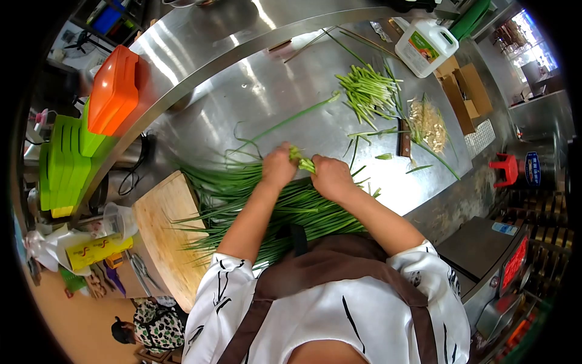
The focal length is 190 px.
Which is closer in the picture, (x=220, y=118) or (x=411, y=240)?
(x=411, y=240)

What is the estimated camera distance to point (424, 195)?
0.496 metres

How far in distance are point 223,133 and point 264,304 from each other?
0.481 meters

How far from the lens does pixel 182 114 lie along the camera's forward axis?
54.2 centimetres

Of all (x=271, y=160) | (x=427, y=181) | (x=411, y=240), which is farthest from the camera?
(x=427, y=181)

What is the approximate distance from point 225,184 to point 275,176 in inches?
7.79

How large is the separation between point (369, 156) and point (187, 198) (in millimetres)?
554

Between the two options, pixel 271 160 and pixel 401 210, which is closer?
pixel 271 160

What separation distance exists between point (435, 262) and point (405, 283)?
0.089 meters

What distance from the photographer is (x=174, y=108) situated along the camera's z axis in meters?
0.546

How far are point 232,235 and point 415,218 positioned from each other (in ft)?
4.886

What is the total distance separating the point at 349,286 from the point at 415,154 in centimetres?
47.5

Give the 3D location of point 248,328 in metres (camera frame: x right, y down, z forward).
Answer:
(-0.054, 0.169, 0.164)

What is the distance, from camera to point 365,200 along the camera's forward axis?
34.2cm

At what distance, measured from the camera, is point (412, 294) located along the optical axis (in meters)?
0.177

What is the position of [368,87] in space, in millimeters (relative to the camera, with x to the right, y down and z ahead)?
(207, -269, 452)

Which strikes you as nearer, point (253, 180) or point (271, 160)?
point (271, 160)

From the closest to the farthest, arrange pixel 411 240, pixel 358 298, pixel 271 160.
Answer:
1. pixel 358 298
2. pixel 411 240
3. pixel 271 160

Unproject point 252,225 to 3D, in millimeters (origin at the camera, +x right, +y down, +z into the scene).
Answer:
(-83, 83, 357)

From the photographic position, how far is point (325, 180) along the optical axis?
362 millimetres

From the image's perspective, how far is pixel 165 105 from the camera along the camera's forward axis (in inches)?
9.85

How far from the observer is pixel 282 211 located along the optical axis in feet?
1.632

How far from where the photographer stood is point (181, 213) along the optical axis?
513mm
